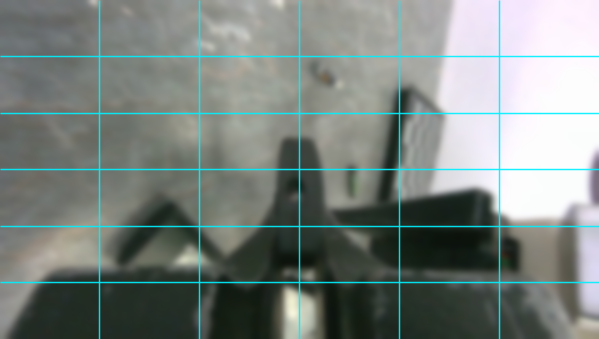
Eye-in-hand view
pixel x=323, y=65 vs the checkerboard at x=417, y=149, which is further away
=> The checkerboard at x=417, y=149, it's more distant.
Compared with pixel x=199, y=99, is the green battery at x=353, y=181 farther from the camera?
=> yes
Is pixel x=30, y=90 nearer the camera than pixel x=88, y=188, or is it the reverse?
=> Pixel x=30, y=90 is the nearer one.
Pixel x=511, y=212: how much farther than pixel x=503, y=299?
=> I'd say 63.8 centimetres.
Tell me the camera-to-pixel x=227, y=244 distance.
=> I'd say 21.8 centimetres.
